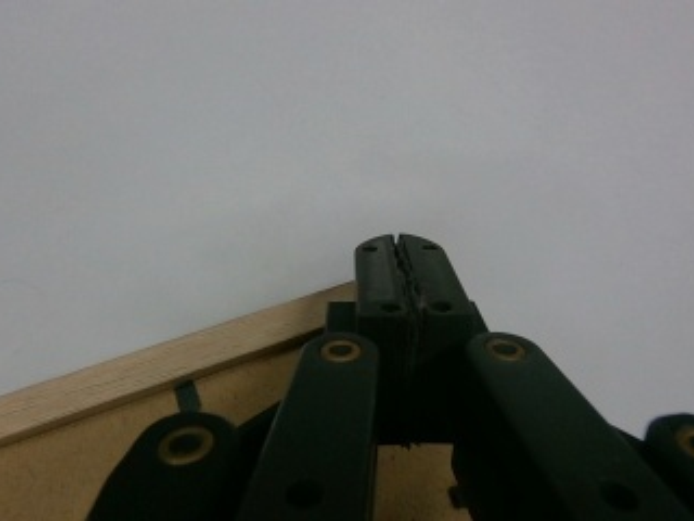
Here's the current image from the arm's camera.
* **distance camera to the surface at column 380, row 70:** 8 inches
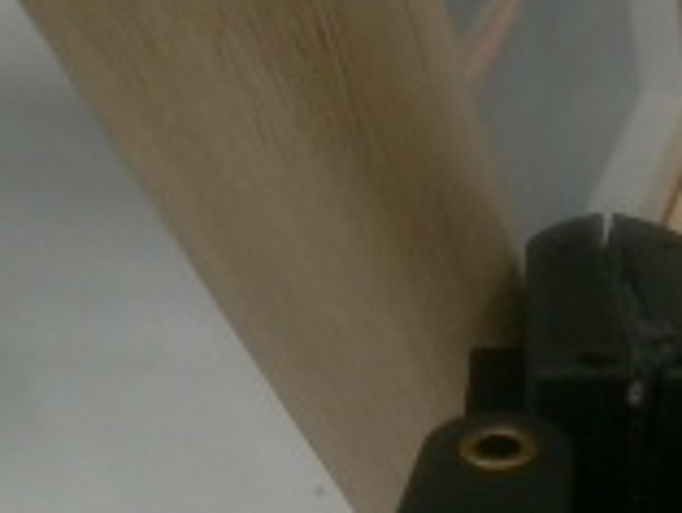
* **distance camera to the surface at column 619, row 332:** 3 inches
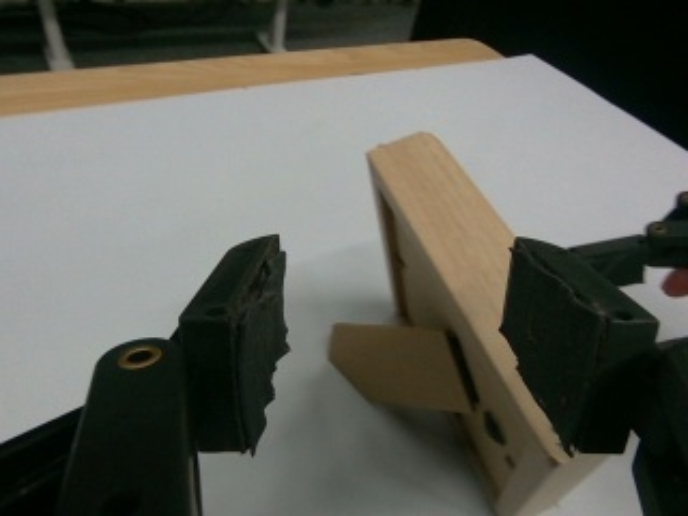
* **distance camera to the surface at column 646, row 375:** 3 inches
